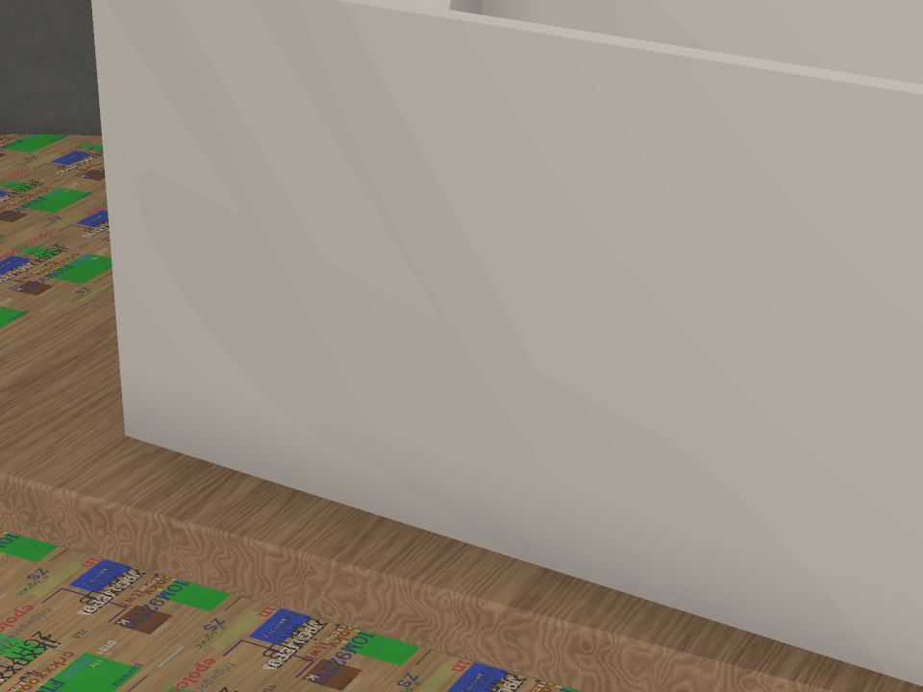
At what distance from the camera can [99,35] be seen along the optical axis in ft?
2.78

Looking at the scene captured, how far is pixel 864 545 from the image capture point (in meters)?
0.72

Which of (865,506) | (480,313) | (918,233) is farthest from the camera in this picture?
(480,313)

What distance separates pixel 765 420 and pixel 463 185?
146 mm

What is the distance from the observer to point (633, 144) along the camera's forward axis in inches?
28.39

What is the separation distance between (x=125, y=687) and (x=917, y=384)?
148.3 centimetres

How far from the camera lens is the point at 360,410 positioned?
2.750ft

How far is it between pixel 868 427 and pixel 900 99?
12.0cm

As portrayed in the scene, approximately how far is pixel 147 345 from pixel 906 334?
1.176ft

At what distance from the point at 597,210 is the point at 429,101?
0.262ft

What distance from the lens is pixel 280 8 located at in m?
0.79

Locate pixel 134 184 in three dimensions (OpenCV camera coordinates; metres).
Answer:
(-0.141, -0.070, 0.865)

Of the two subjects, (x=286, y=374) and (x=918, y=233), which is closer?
(x=918, y=233)

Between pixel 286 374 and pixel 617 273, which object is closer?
pixel 617 273

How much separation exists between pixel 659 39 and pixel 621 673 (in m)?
0.39

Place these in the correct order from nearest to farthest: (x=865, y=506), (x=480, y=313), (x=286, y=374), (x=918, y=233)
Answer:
(x=918, y=233), (x=865, y=506), (x=480, y=313), (x=286, y=374)

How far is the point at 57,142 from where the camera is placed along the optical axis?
12.136ft

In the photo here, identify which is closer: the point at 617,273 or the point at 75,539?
the point at 617,273

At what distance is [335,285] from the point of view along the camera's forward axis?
82.2 cm

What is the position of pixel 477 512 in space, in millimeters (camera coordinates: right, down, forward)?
(6, 68, 822)

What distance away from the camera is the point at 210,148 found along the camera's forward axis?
0.83m

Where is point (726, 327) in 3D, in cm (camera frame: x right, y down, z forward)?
(9.6, -0.7, 72.6)

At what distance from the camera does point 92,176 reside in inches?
138.70
